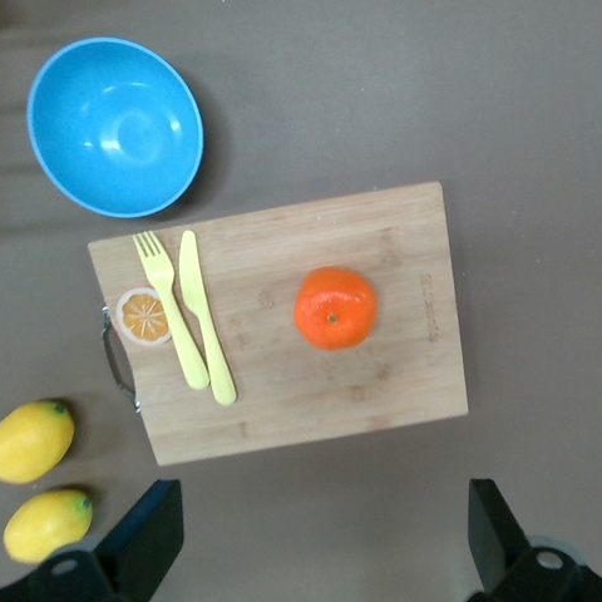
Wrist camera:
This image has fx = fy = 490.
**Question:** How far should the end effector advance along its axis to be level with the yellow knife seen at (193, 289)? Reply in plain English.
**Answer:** In the gripper's forward direction, the gap from the tips to the yellow knife seen at (193, 289) measures 29.6 cm.

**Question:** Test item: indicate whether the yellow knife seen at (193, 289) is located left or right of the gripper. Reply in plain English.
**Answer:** Relative to the gripper, the yellow knife seen at (193, 289) is on the left.

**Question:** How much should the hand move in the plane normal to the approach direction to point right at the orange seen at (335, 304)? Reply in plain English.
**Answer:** To center the orange seen at (335, 304) on the tool axis, the gripper moves 0.9 cm to the left and 4.2 cm up.

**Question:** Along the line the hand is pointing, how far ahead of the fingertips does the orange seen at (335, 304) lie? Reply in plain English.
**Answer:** The gripper's remaining advance to be level with the orange seen at (335, 304) is 25.1 cm.

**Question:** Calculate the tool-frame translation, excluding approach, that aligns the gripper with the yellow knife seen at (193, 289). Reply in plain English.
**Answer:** In the end effector's frame, pointing the fingers straight at the yellow knife seen at (193, 289) calls for a shift of 14.4 cm to the left and 5.3 cm up.

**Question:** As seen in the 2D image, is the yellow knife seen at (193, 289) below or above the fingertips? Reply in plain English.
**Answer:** In the 2D image, the yellow knife seen at (193, 289) is above the fingertips.

